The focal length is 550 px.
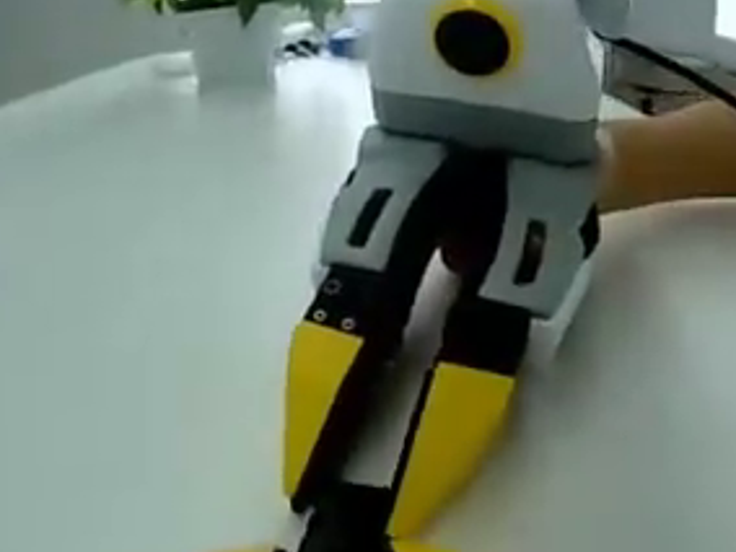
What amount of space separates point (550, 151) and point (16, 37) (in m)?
2.782

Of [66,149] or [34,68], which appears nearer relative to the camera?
[66,149]

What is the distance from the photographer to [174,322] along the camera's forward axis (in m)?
0.214

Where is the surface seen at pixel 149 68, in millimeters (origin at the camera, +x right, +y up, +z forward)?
(-486, 476, 1112)

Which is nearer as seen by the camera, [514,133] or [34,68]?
[514,133]

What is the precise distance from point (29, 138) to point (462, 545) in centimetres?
64.6

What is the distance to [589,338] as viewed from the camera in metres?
0.208

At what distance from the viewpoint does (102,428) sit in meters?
0.159

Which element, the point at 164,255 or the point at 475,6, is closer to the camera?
the point at 475,6

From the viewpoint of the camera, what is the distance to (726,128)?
30.3cm

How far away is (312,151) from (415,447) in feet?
1.105

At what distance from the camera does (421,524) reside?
127mm

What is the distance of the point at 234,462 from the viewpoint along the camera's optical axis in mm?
151

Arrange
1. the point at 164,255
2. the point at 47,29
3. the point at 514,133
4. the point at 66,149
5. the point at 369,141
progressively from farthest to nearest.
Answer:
the point at 47,29 → the point at 66,149 → the point at 164,255 → the point at 369,141 → the point at 514,133

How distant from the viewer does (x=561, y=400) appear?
17.6cm

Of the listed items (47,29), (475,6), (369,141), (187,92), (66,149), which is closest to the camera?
(475,6)

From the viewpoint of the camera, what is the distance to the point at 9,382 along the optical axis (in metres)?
0.175

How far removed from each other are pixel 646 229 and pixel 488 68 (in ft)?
0.674

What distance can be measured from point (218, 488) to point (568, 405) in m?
0.115

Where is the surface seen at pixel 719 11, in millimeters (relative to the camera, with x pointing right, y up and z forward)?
(1667, 1230, 1962)

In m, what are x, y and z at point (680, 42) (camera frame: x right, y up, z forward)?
(1.444, 1.059, 2.051)

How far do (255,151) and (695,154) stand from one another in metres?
0.329

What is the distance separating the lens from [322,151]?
43.2 centimetres
